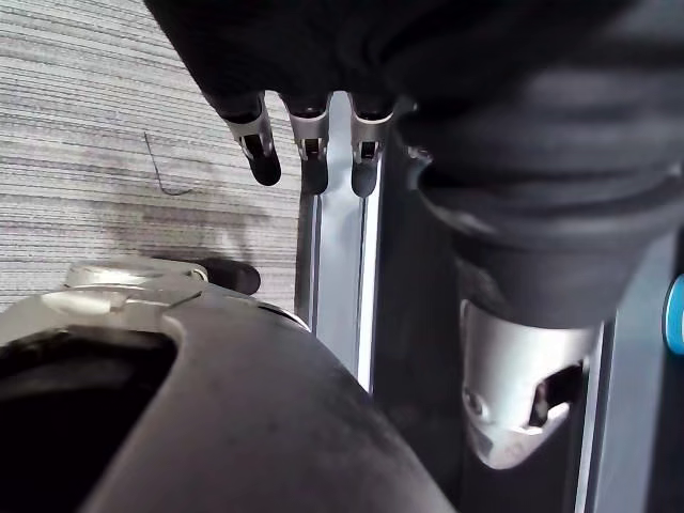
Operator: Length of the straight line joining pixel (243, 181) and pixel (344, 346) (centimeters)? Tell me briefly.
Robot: Somewhere around 34.3 cm.
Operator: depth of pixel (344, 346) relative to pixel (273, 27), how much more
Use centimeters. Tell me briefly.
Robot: Approximately 46.6 cm.
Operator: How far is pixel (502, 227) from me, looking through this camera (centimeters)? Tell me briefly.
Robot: The depth is 6.2 cm.
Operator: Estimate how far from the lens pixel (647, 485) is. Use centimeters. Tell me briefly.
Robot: It's about 22.8 cm away.
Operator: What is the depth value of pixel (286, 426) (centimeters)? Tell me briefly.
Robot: The depth is 6.6 cm.
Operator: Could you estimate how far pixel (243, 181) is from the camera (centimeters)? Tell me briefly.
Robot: Maybe 58.5 cm.
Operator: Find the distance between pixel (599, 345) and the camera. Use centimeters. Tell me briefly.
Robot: Its depth is about 20.1 cm.
